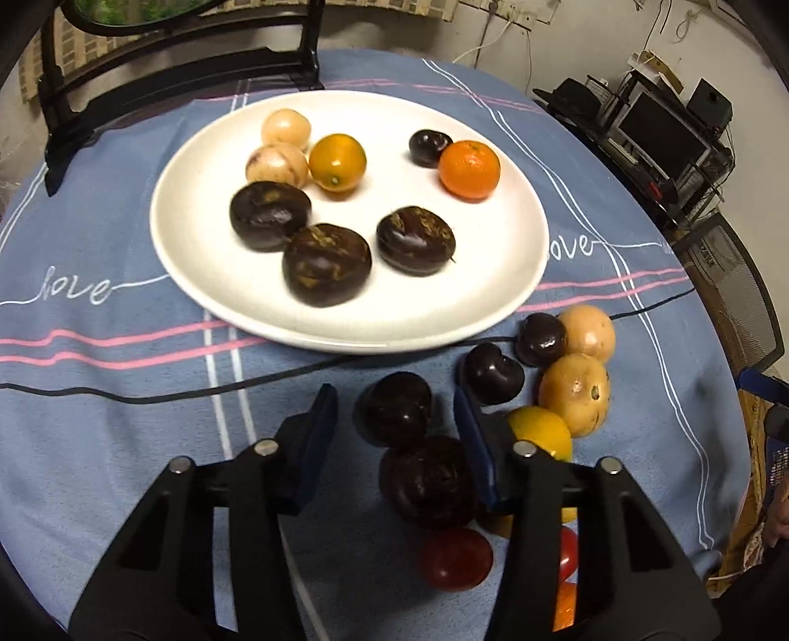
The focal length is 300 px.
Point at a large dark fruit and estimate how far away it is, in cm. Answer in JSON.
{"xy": [327, 261], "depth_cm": 12.9}
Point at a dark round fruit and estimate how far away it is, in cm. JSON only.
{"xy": [267, 212], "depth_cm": 13.7}
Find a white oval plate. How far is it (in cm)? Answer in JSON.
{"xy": [401, 312], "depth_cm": 15.1}
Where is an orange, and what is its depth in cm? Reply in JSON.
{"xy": [469, 167], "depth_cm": 18.7}
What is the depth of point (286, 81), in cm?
30.1
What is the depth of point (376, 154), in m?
0.220
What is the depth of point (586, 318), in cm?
15.5
